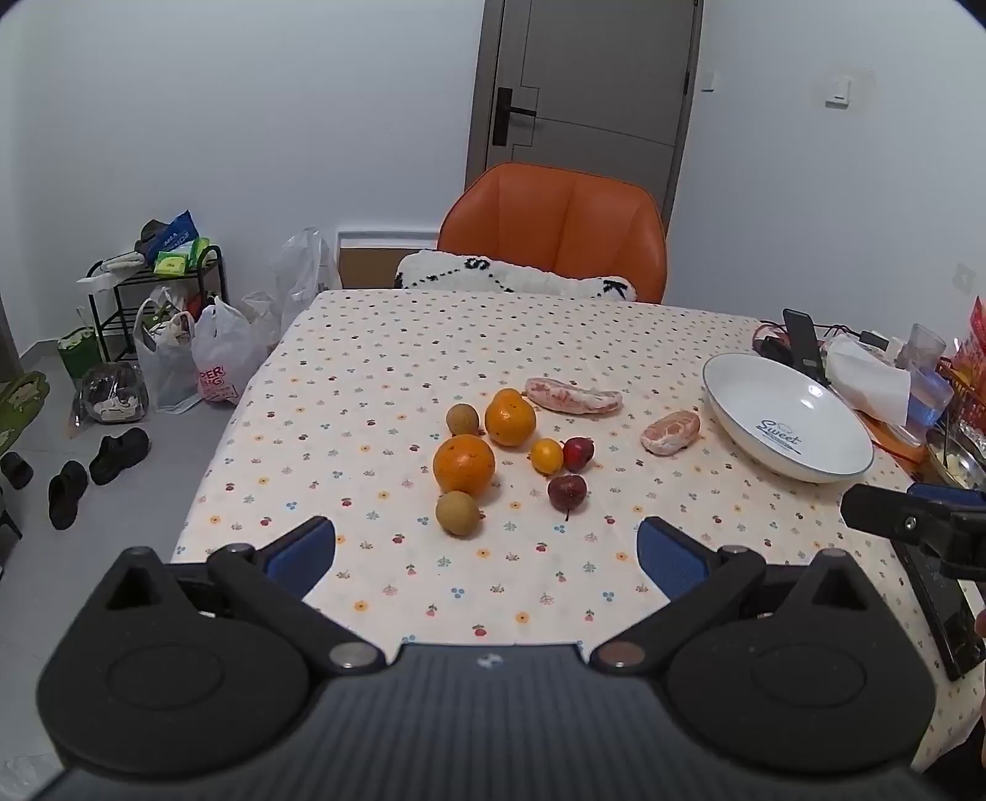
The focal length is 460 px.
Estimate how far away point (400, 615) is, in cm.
23.1
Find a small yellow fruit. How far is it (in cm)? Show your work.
Location: (546, 455)
Endpoints: (546, 438), (546, 476)
Span in the image = 476 - 438 = 38 px
Actual span ~ 2.8 cm
Distance = focal length * actual span / span in the image = 460 * 2.8 / 38 = 33.9 cm
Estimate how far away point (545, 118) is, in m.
1.501
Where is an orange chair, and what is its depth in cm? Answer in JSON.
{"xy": [555, 235], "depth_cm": 94.0}
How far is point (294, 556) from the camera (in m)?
0.105
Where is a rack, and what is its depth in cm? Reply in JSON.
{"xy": [132, 280], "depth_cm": 140.7}
